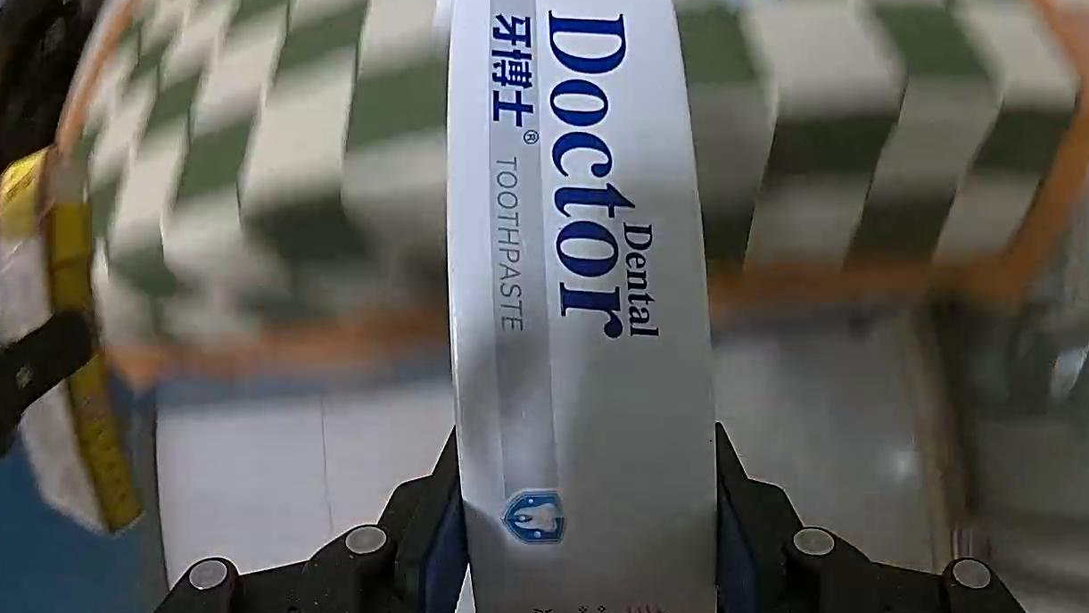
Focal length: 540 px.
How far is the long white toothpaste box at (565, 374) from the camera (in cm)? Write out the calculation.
Real span ≈ 4.5 cm
Endpoints: (455, 381), (710, 367)
Span in the image = √((710 − 455)² + (381 − 367)²) = 255 px
Distance = focal length × real span ÷ span in the image = 540 × 4.5 ÷ 255 = 9.5 cm
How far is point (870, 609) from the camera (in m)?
0.06
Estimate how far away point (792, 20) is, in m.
0.22
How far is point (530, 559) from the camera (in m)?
0.09
